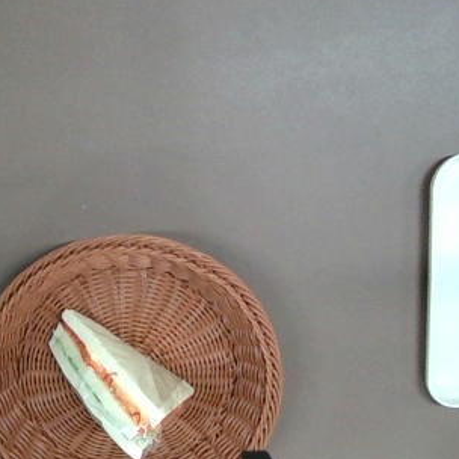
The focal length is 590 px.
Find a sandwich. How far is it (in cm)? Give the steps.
Position in the image: (129, 393)
Edges: (86, 406), (131, 347)
Span in pixels = √((131 - 86)² + (406 - 347)²) = 74 px
Physical span ≈ 6.6 cm
Distance = focal length × physical span / span in pixels = 590 × 6.6 / 74 = 52.6 cm
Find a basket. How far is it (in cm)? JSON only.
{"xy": [159, 292], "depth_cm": 56.9}
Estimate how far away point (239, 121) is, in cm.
55.2
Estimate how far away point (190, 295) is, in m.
0.572
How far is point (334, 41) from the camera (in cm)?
53.9
